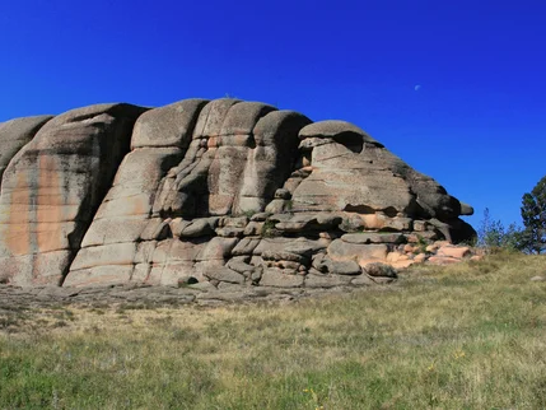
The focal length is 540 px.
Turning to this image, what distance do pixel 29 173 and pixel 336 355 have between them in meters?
32.0

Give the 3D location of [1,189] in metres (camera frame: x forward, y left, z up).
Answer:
(37.39, 19.59, 1.15)

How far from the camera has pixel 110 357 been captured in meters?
11.4

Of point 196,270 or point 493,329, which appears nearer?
point 493,329

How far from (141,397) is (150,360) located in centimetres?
289

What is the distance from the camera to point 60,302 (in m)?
26.0

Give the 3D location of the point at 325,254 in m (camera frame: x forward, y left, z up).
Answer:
(30.69, -2.92, -2.77)

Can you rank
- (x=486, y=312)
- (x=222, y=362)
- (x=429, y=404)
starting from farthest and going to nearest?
1. (x=486, y=312)
2. (x=222, y=362)
3. (x=429, y=404)

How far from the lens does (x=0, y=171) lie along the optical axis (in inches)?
1503

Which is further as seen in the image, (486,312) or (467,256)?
(467,256)

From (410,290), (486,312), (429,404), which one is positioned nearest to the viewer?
(429,404)

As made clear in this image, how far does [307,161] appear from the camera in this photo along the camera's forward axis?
37.3 meters

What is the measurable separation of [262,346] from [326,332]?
289cm

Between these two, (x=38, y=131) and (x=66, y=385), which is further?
(x=38, y=131)

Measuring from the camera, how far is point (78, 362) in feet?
35.0

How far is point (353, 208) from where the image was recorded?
33071 mm

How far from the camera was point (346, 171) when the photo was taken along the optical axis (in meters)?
34.7

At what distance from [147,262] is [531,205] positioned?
120 ft

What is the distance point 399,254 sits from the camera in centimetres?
3018

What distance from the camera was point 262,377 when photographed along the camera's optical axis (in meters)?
9.23

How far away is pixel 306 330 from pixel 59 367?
766 centimetres

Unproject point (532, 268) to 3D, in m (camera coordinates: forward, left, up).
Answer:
(26.97, -12.45, -3.03)

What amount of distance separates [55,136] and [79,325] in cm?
2349
